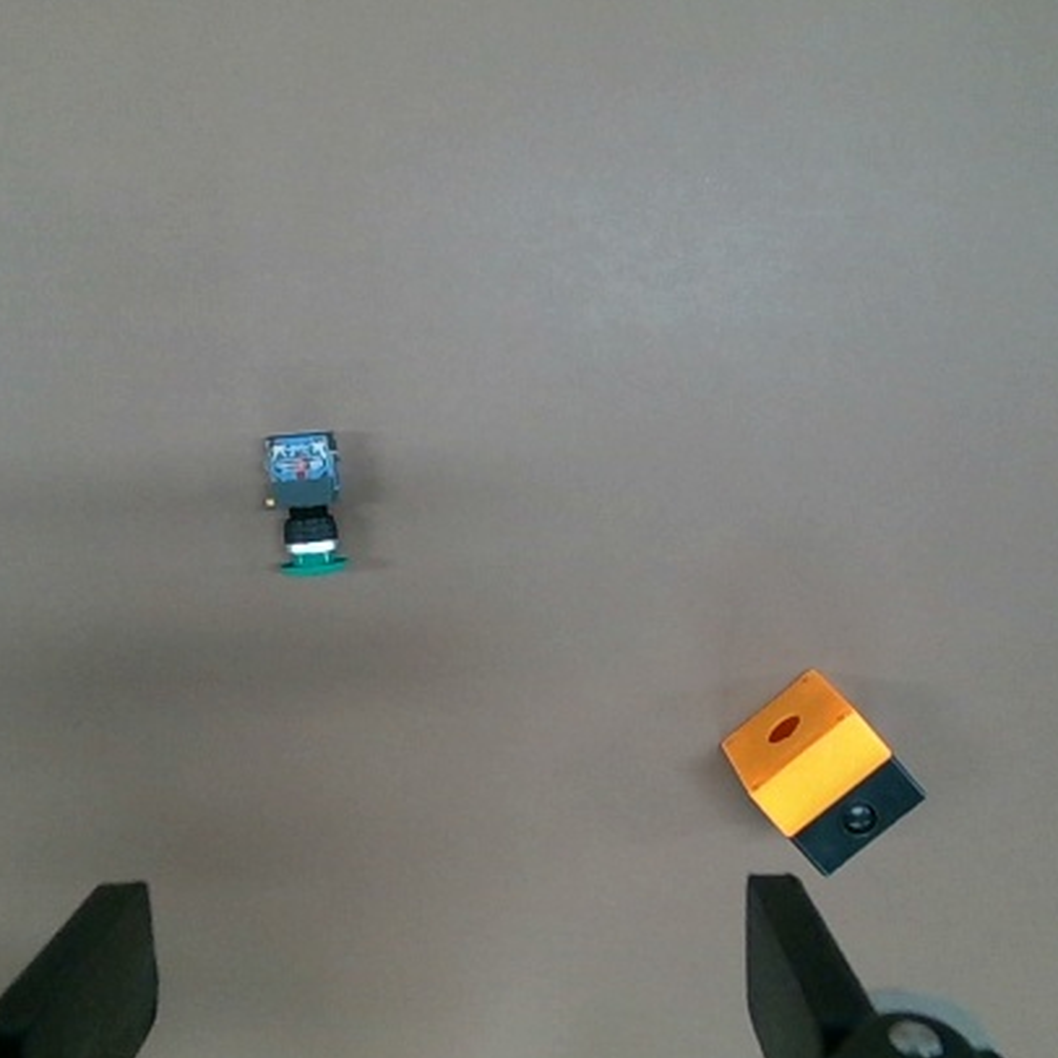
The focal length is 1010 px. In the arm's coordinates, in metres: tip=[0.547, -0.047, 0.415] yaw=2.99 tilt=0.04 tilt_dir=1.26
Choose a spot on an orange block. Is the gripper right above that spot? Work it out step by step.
Orange block: pixel (809, 746)
Where the gripper would land: (495, 517)
Gap right in the image ~ 0.166 m
Gap up in the image ~ -0.114 m
Image right, in the arm's axes = (cos(yaw), sin(yaw)) = (cos(2.99), sin(2.99)) = (-0.989, 0.151)
Image up, in the arm's axes = (-sin(yaw), cos(yaw)) = (-0.151, -0.989)
Move = gap right * image right + gap up * image up = 0.166 * (-0.989, 0.151) + (-0.114) * (-0.151, -0.989) = (-0.147, 0.138) m
Target = tip + move = (0.547, -0.047) + (-0.147, 0.138) = (0.400, 0.091) m
Distance to move = sqrt((-0.147)**2 + 0.138**2) = 0.202 m
Lined up (within 0.02 m)? 0.202 >= 0.02, so no
